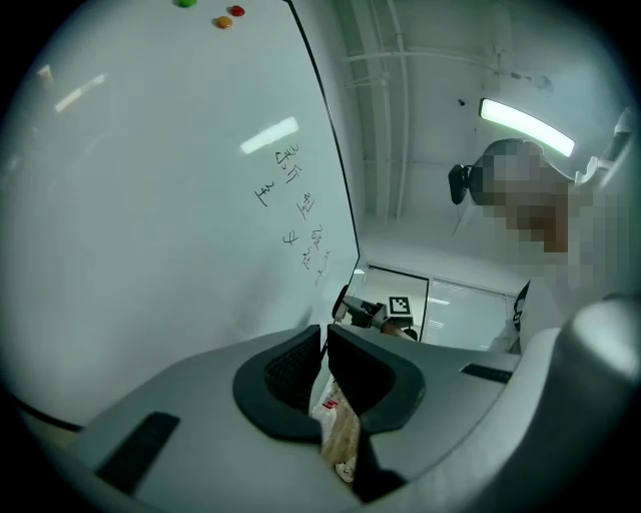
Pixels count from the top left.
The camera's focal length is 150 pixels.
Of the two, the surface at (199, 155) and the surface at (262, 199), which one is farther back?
surface at (262, 199)

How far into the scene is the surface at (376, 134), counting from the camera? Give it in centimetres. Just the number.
154.5

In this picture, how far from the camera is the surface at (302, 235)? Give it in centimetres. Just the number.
39.2

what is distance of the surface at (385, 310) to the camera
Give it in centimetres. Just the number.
34.8

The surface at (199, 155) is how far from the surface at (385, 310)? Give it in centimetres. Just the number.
46.7

